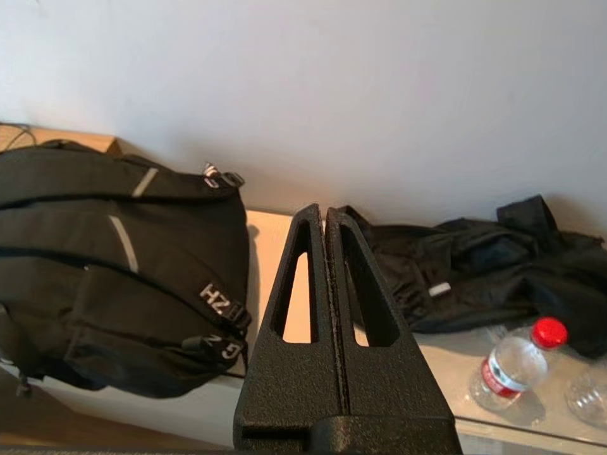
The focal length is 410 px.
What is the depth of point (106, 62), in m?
0.641
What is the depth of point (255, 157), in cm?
73.2
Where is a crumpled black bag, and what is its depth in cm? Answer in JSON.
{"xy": [491, 272], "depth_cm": 61.4}
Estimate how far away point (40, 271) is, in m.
0.472
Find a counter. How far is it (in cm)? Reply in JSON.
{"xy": [270, 230], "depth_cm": 80.4}
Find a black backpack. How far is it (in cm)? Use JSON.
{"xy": [68, 265], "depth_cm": 48.1}
